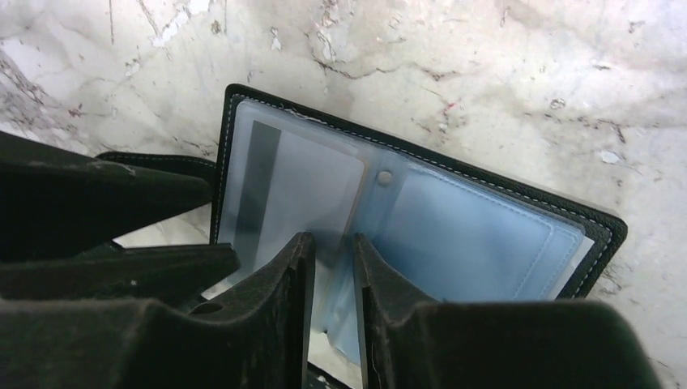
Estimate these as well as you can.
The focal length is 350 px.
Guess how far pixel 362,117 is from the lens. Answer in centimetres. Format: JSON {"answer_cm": 13.7}
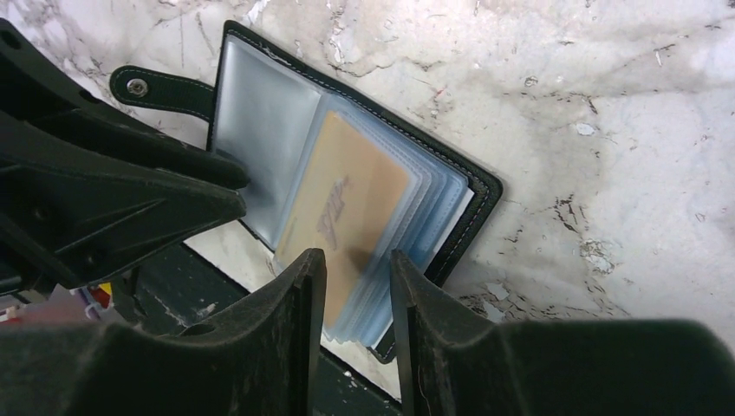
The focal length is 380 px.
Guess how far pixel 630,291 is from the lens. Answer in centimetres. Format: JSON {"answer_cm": 12.2}
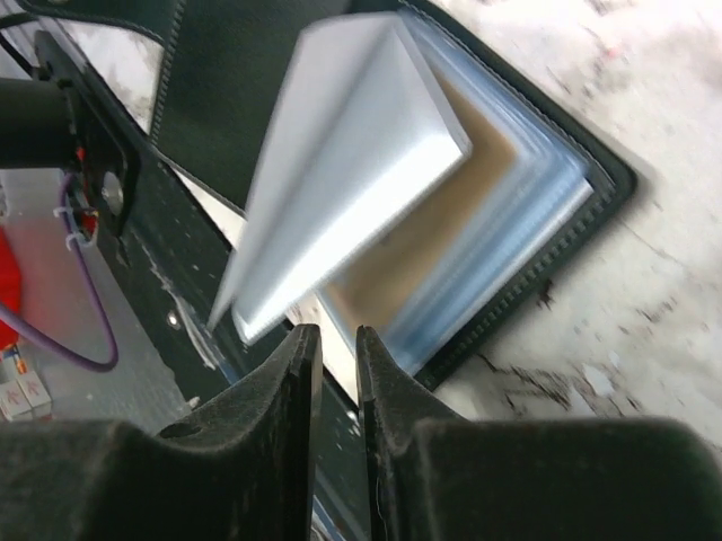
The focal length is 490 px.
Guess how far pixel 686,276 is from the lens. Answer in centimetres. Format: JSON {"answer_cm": 11.0}
